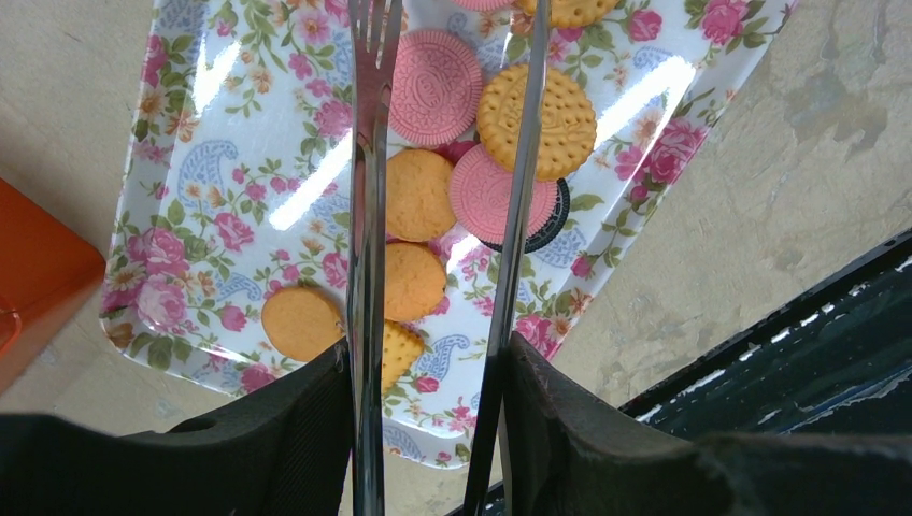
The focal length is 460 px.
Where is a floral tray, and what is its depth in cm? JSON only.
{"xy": [232, 225], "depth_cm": 21.9}
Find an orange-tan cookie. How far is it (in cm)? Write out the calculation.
Position in the image: (419, 171)
Opposite edges: (421, 149), (421, 241)
Size in the image = 241 - 149 = 92 px
Physical size ≈ 4.1 cm
Distance = focal length · physical size / size in the image = 460 · 4.1 / 92 = 20.5 cm
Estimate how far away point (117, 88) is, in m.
0.196
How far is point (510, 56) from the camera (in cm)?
18.7
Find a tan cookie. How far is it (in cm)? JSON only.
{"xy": [302, 319], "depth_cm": 23.3}
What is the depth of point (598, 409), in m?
0.086
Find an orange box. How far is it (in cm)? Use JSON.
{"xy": [52, 266], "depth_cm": 20.6}
